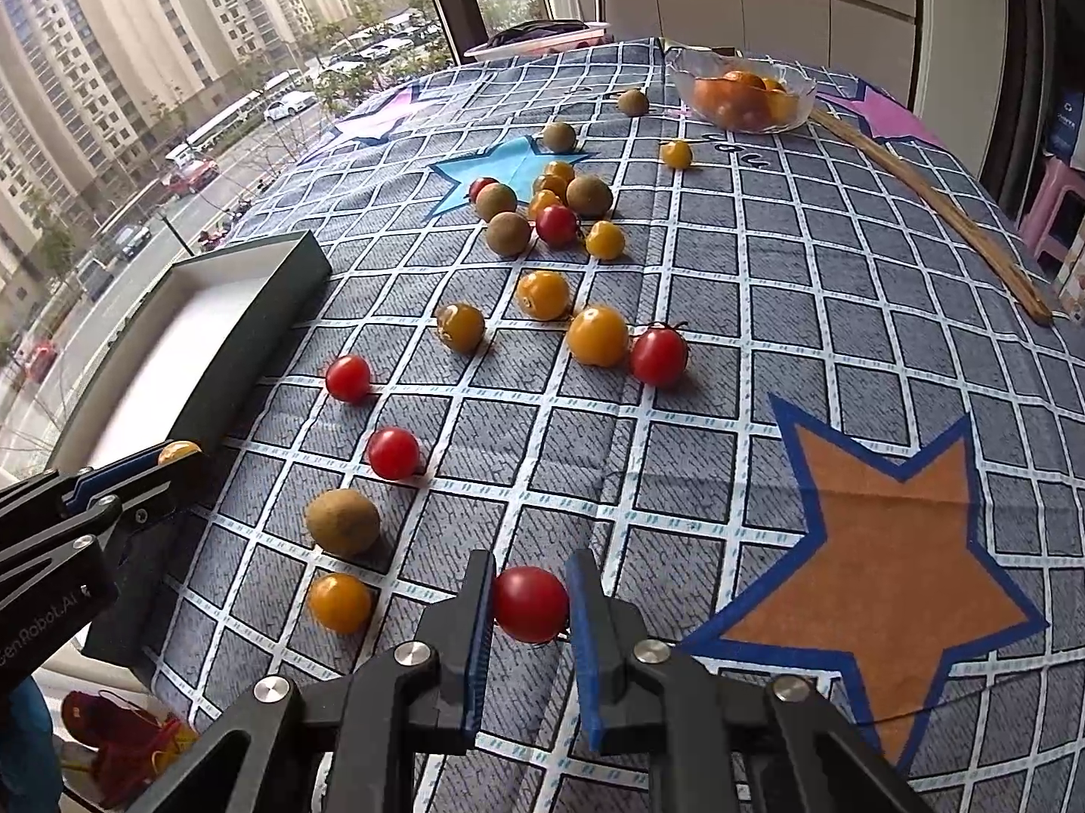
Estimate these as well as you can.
With x increasing toward the image's left edge, which of the orange star or the yellow tomato at pixel <596, 336> has the larger x?
Answer: The yellow tomato.
To carry something from the yellow tomato at pixel <596, 336> over to the orange star, which direction in the camera image does the arm travel, right or left?
Answer: Right.
